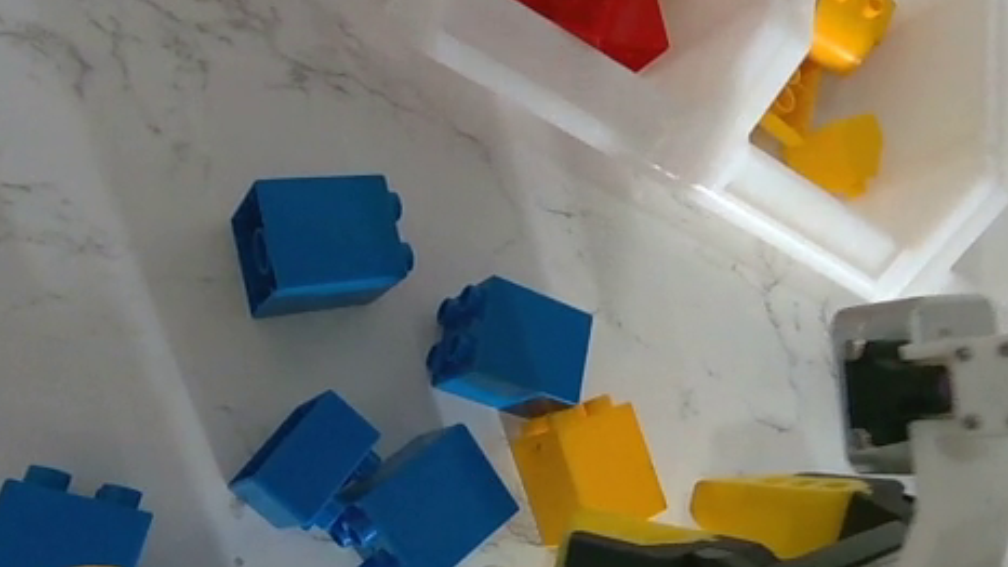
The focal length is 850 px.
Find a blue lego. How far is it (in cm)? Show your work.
Position in the image: (321, 241)
Edges: (239, 251), (398, 232)
Size in pixels = √((398 − 239)² + (251 − 232)²) = 160 px
Actual size ≈ 4.7 cm
Distance from the camera = focal length × actual size ÷ size in pixels = 850 × 4.7 ÷ 160 = 25.0 cm
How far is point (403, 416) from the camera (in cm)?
27.1
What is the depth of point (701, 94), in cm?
29.9
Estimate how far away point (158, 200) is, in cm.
24.4
